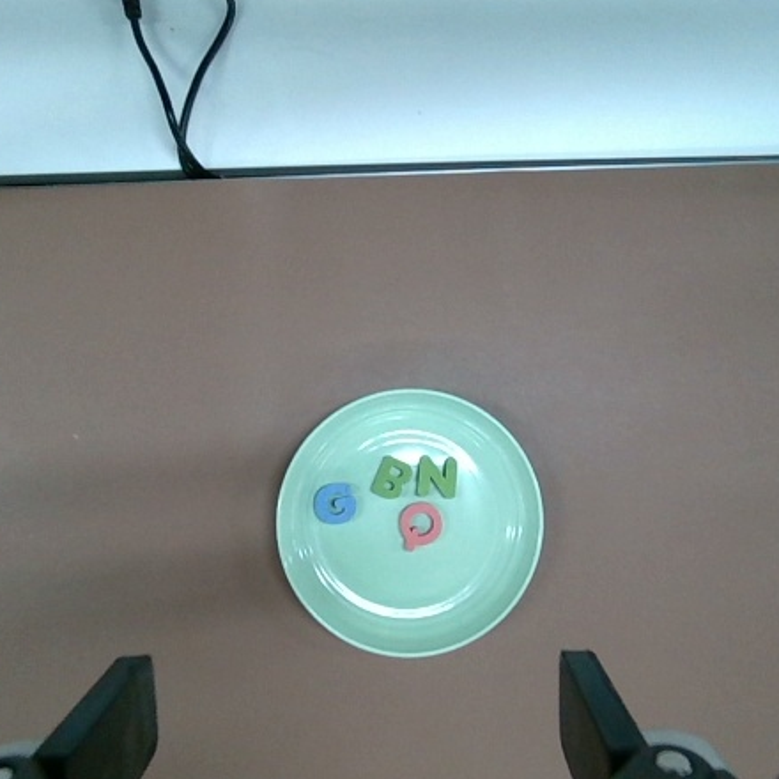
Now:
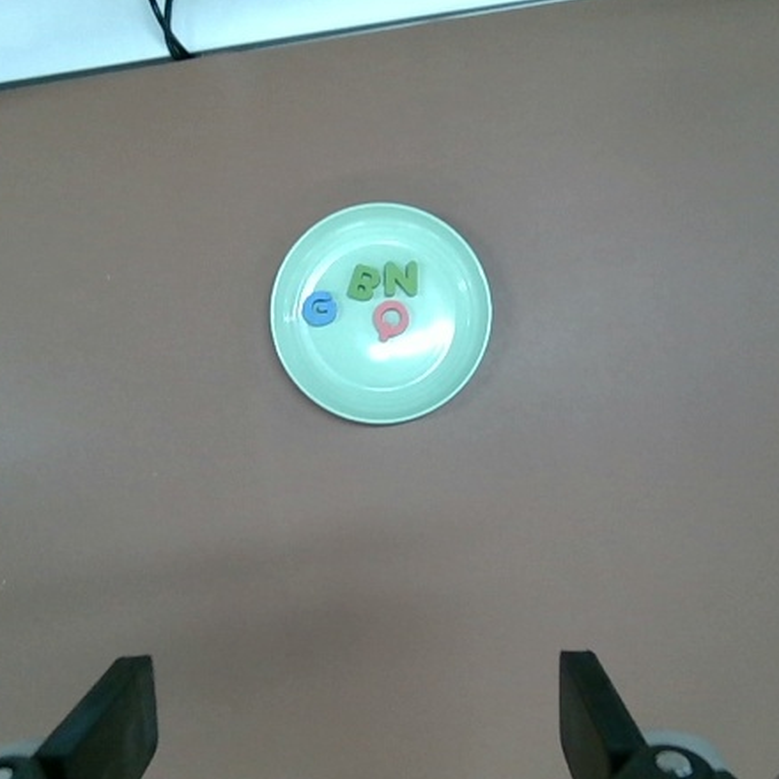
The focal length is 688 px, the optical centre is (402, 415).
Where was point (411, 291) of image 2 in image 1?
[448, 492]
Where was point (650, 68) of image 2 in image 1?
[740, 256]
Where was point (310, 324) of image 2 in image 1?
[322, 522]
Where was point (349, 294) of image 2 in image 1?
[373, 489]
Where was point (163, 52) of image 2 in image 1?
[174, 165]
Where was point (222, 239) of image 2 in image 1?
[223, 405]
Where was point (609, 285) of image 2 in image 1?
[675, 504]
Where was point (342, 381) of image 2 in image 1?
[355, 596]
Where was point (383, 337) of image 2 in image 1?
[409, 545]
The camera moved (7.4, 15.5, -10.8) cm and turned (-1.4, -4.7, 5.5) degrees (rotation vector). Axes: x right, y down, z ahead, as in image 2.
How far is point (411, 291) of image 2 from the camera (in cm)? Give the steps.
Match in image 1: (448, 492)
Lens distortion: small
Without the rotation = (448, 492) rotated by (1.4, 4.7, -5.5) degrees = (511, 468)
Shift in y = 468 - 291 = 177 px
Pixels from centre = 468 - 415 = 53 px
Depth = (focal length * move down - pixels from centre * move ahead) / shift = (688 * 15.5 - 53 * (-10.8)) / 177 = (10664 - (-572.4)) / 177 = 11236.4 / 177 = 63.5 cm
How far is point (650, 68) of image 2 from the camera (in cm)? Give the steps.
Match in image 1: (740, 256)
Lens distortion: small
Without the rotation = (740, 256) rotated by (1.4, 4.7, -5.5) degrees = (797, 194)
Shift in x = 797 - 650 = 147 px
Pixels from centre = 797 - 402 = 395 px
Depth = (focal length * move right - pixels from centre * move ahead) / shift = (688 * 7.4 - 395 * (-10.8)) / 147 = (5091.2 - (-4266)) / 147 = 9357.2 / 147 = 63.7 cm
